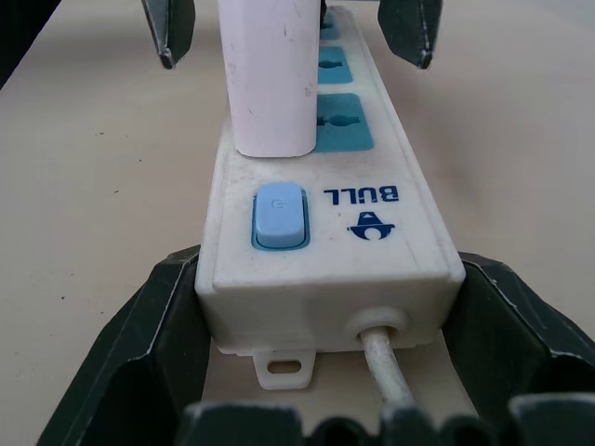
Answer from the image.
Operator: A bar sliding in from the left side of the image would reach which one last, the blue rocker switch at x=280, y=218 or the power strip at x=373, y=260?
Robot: the power strip
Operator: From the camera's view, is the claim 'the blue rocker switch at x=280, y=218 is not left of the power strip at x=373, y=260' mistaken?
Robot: yes
